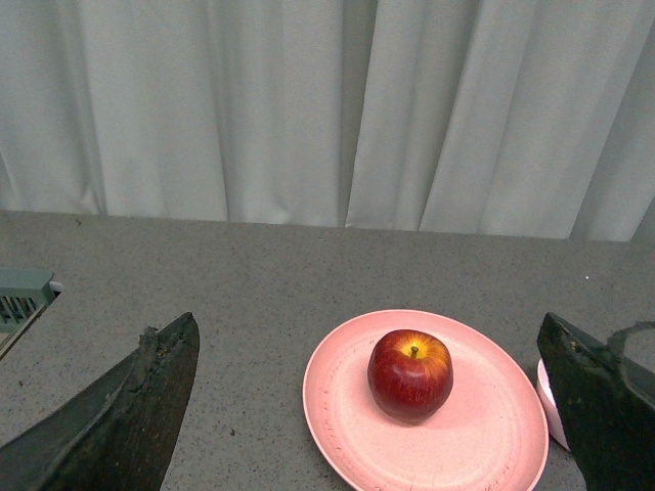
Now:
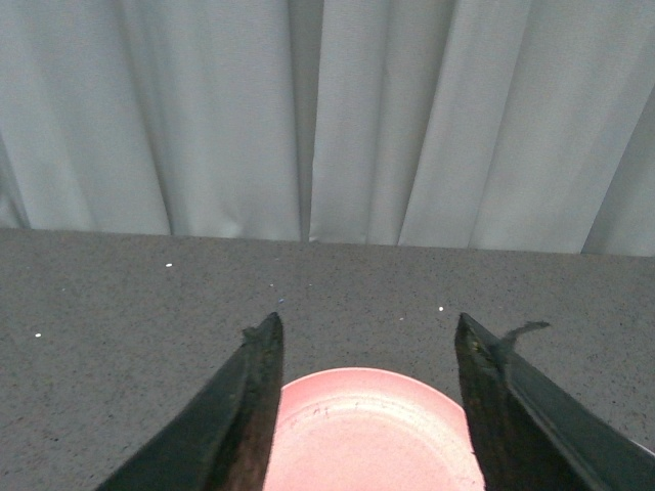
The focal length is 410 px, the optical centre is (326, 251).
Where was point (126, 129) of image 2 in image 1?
[203, 131]
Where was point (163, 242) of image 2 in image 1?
[224, 227]
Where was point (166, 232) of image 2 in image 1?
[224, 219]
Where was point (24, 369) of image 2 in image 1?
[137, 315]
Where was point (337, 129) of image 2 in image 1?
[376, 132]
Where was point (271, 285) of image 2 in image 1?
[320, 259]
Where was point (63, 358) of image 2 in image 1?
[165, 308]
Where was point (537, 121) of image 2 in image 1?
[532, 128]
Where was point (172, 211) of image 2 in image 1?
[231, 201]
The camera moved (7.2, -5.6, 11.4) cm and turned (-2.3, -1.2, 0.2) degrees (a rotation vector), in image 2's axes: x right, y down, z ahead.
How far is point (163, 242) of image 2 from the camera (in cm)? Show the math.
Same point in image 1: (224, 227)
Lens distortion: small
Without the rotation = (224, 227) rotated by (2.3, 1.2, -0.2) degrees = (233, 211)
Disparity in x = 233 - 163 = 70 px
Pixels from centre = 233 - 326 = -93 px
Depth = (focal length * move right - pixels from centre * move ahead) / disparity = (410 * 7.2 - (-93) * 11.4) / 70 = (2952 - (-1060.2)) / 70 = 4012.2 / 70 = 57.3 cm
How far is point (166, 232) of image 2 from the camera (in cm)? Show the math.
Same point in image 1: (224, 219)
Lens distortion: small
Without the rotation = (224, 219) rotated by (2.3, 1.2, -0.2) degrees = (233, 203)
Disparity in x = 233 - 166 = 67 px
Pixels from centre = 233 - 326 = -93 px
Depth = (focal length * move right - pixels from centre * move ahead) / disparity = (410 * 7.2 - (-93) * 11.4) / 67 = (2952 - (-1060.2)) / 67 = 4012.2 / 67 = 59.9 cm
